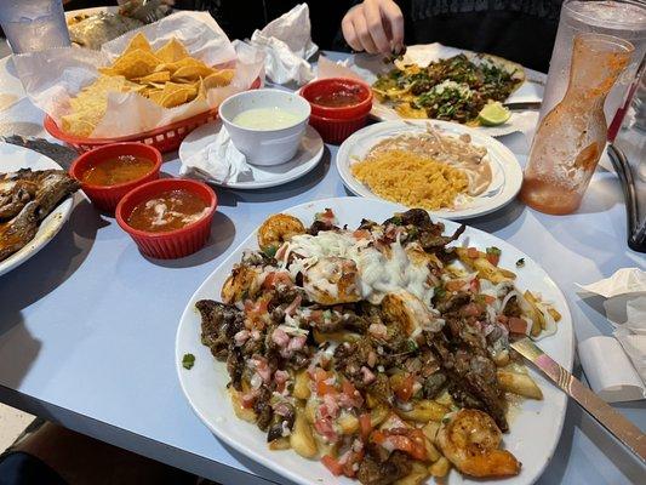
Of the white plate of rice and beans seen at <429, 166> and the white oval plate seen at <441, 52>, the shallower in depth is the white plate of rice and beans.
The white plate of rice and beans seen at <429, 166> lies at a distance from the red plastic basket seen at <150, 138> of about 29.6 centimeters.
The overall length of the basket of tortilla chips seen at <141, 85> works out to 25.6 centimeters.
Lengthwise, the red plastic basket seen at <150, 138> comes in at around 23.0 centimeters.
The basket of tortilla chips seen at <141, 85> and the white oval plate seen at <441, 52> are 38.9 centimeters apart.
